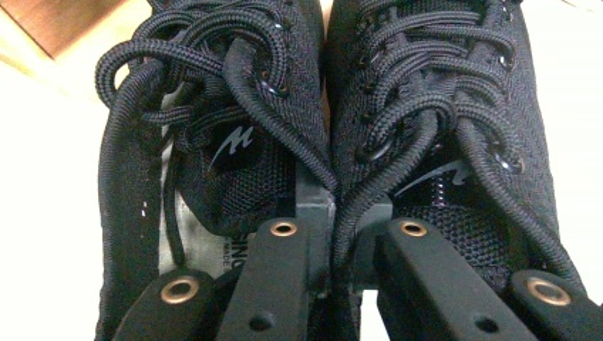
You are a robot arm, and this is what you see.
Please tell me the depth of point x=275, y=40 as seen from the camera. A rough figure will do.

0.09m

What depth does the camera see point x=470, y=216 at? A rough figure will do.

0.08m

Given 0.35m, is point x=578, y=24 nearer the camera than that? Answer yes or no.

Yes

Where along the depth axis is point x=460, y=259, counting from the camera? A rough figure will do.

0.06m

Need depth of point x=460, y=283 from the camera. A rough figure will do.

0.06m

